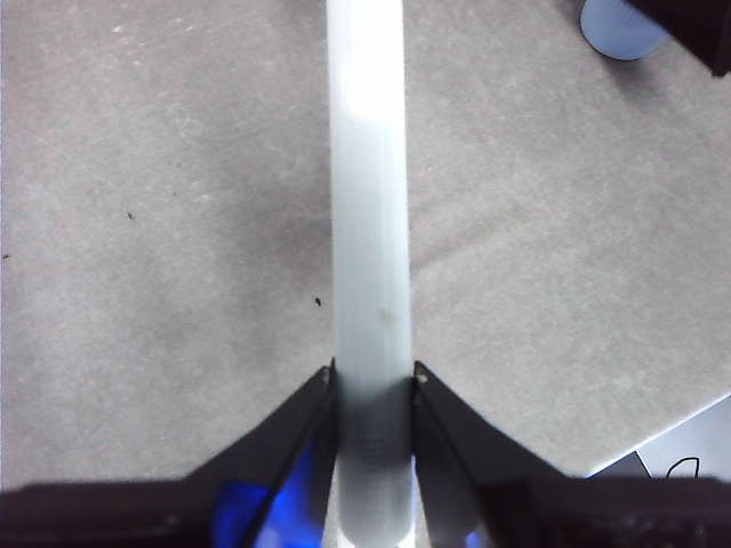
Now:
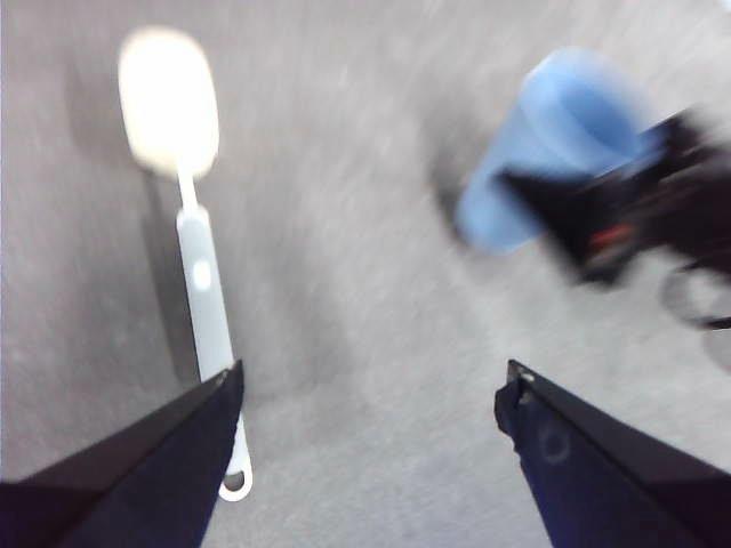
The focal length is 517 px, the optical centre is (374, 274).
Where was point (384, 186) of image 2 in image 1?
out of view
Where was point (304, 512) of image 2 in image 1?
[470, 301]
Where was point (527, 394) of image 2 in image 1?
on the gripper
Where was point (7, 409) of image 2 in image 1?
[209, 238]
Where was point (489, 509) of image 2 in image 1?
[660, 290]
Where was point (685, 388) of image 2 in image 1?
out of view
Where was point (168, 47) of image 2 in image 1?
out of view
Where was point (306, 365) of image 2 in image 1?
[451, 176]
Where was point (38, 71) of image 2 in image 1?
out of view
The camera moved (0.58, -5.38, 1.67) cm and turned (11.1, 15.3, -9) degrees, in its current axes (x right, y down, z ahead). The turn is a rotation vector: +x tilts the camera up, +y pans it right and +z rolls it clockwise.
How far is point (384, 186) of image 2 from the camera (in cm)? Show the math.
Match in image 1: out of view, so can't triangulate
Depth by eye ≈ 41.3 cm
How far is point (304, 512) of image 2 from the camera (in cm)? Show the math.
Match in image 1: (470, 301)
Lens distortion: small
With the camera's turn undone = (470, 301) rotated by (-11.1, -15.3, 9) degrees = (318, 407)
Disparity in y = 407 - 512 = -105 px
Pixels from centre = 407 - 274 = 133 px
Depth = (focal length * move down - pixels from centre * move ahead) / disparity = (517 * (-5.38) - 133 * 1.67) / (-105) = (-2781.46 - 222.11) / (-105) = -3003.57 / (-105) = 28.6 cm
